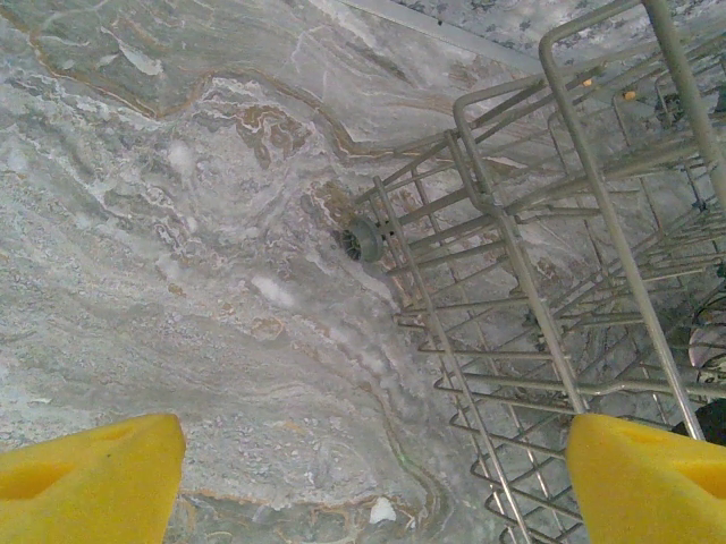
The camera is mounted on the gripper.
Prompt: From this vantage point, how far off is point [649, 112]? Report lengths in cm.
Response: ~56.4 cm

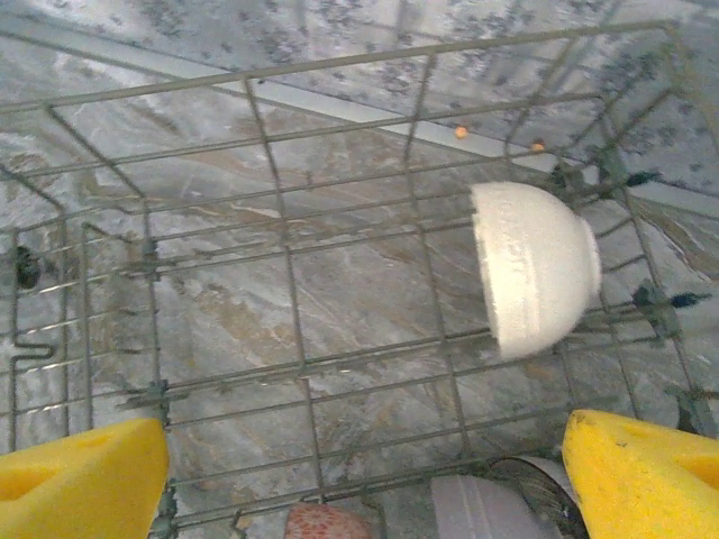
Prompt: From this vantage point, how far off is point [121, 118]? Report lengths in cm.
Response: ~42.1 cm

